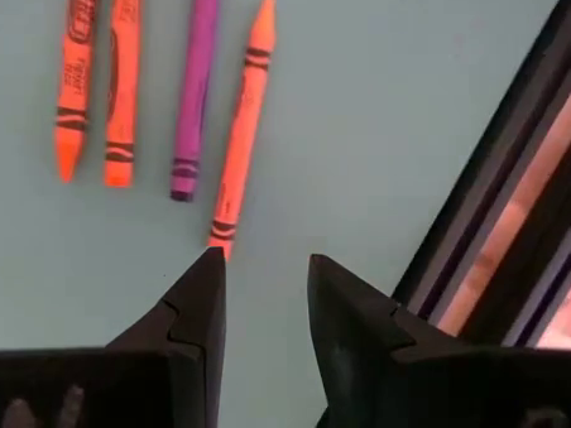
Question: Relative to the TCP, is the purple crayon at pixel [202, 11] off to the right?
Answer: No.

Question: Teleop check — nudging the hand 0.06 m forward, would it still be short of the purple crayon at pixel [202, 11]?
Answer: No.

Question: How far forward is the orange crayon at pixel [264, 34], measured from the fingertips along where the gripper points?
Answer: 4.8 cm.

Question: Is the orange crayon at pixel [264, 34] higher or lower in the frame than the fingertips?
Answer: Higher.

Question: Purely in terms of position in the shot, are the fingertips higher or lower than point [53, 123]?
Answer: Lower.

